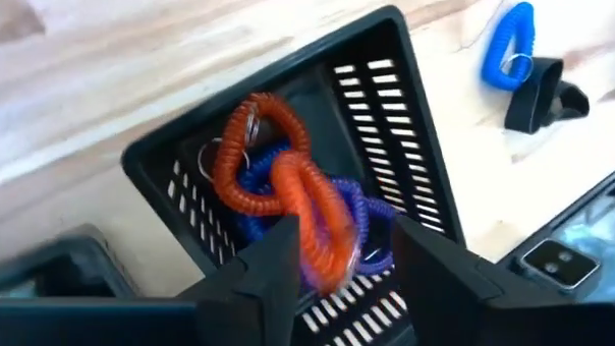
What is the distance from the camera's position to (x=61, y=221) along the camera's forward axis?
0.473 feet

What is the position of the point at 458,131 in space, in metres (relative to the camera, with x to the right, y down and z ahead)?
(0.107, -0.029, 0.231)

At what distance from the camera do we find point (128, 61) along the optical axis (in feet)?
0.458

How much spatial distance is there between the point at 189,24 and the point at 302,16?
0.055 meters

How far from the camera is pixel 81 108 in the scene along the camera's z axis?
137 mm

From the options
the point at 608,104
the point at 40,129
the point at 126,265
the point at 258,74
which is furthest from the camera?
the point at 608,104

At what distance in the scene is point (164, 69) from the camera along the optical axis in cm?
14.6

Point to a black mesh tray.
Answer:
[413,120]

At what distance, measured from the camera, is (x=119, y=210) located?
0.501 feet

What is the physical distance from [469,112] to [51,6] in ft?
0.779

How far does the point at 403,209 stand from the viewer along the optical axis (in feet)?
0.645

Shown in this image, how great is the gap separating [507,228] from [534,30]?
0.535 feet

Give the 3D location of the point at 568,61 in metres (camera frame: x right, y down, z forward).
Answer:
(0.213, -0.091, 0.263)

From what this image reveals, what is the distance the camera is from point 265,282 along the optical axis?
6.2 cm

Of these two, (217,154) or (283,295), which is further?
(217,154)

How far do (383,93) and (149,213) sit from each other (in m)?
0.125

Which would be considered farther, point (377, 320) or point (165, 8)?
point (377, 320)

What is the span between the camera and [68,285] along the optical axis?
0.384 feet
